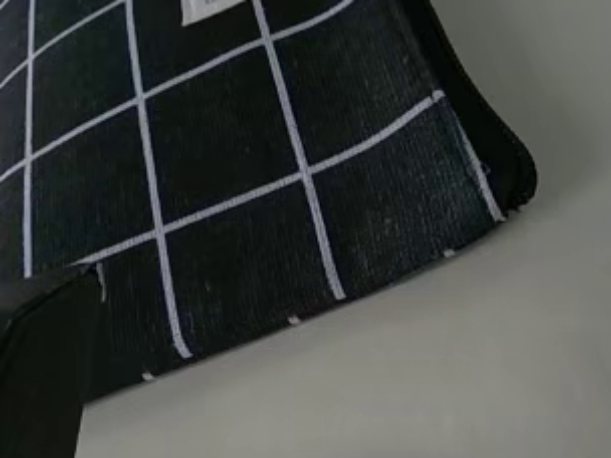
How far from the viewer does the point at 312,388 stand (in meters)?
0.155

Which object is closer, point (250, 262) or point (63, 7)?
point (250, 262)

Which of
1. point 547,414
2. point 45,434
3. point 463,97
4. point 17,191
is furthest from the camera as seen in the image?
point 17,191

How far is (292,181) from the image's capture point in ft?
0.573

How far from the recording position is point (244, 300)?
166mm

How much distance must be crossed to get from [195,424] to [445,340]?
0.053m

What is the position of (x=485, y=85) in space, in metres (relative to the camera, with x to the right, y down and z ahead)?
(0.039, -0.031, 0.175)

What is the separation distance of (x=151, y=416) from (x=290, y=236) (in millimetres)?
48

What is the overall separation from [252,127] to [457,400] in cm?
8.1

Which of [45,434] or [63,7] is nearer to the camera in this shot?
[45,434]

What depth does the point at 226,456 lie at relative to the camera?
0.154 meters

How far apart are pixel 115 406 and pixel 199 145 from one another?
63mm

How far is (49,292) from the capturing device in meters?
0.084

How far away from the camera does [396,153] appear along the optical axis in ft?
0.550

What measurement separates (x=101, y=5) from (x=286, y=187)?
3.97 inches

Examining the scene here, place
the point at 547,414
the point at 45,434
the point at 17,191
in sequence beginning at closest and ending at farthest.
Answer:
the point at 45,434 < the point at 547,414 < the point at 17,191

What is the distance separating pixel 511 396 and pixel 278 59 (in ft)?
0.327

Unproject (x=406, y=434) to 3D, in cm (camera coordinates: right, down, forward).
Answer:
(1.8, 3.8, 14.3)

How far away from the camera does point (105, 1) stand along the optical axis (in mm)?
237

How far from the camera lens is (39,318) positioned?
0.260 feet

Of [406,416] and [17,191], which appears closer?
[406,416]

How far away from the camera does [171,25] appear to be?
0.218 m

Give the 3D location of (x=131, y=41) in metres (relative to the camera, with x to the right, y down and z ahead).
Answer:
(-0.048, -0.051, 0.221)
